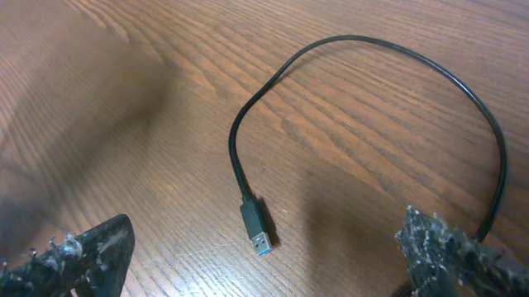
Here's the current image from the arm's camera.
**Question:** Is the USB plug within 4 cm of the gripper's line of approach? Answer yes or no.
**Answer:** no

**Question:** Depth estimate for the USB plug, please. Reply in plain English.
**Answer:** Along the camera's viewing axis, the USB plug is 19.9 cm out.

